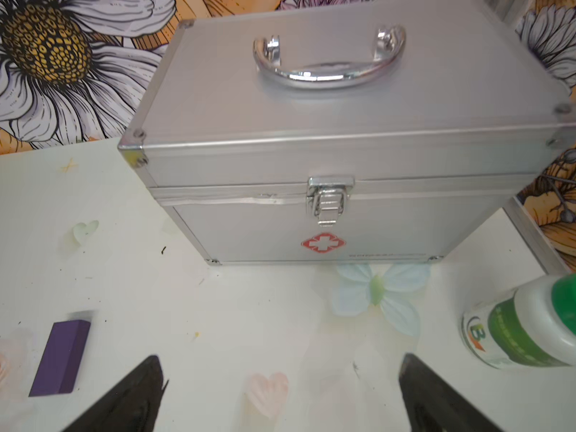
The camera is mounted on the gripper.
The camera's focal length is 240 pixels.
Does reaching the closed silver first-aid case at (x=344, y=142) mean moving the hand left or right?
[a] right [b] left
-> [a] right
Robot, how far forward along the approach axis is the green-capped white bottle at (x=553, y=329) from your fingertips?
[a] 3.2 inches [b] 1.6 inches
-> [b] 1.6 inches
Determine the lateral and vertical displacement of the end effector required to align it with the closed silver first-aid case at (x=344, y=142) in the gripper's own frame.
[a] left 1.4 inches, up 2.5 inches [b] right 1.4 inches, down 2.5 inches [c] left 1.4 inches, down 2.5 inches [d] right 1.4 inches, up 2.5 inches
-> [d] right 1.4 inches, up 2.5 inches
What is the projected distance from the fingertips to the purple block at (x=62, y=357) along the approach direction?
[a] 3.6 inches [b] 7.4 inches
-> [a] 3.6 inches
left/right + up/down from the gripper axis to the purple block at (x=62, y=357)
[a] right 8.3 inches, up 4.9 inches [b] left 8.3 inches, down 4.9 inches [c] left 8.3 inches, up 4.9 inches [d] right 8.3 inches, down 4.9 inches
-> [b] left 8.3 inches, down 4.9 inches
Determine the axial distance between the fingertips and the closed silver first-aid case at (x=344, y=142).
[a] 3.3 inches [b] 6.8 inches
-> [a] 3.3 inches
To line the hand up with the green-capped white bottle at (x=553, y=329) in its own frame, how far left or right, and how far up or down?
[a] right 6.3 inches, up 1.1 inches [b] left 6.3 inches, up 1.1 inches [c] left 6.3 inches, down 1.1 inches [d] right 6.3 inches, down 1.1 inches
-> [d] right 6.3 inches, down 1.1 inches
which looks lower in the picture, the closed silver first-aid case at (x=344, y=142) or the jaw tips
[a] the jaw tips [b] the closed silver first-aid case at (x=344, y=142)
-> [a] the jaw tips
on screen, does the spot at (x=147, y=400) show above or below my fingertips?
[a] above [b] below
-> [b] below
